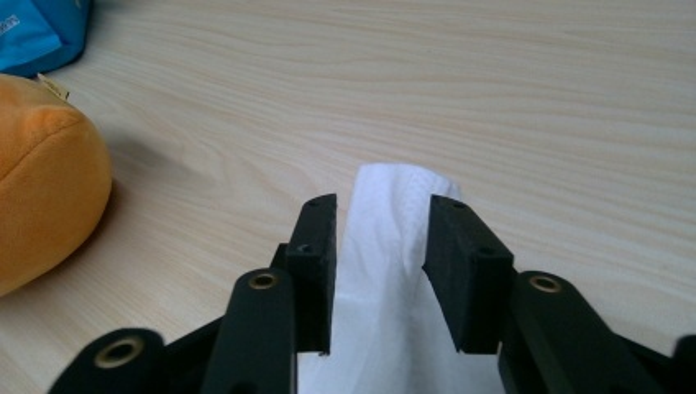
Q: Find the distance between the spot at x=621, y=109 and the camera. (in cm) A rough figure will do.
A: 19 cm
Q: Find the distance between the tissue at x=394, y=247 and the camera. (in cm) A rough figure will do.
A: 17 cm
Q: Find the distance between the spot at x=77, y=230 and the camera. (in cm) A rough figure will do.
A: 19 cm
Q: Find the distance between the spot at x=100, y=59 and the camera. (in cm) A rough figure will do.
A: 34 cm
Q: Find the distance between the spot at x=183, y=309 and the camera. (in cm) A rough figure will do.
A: 18 cm
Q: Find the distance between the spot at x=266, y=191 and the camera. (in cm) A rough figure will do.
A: 21 cm
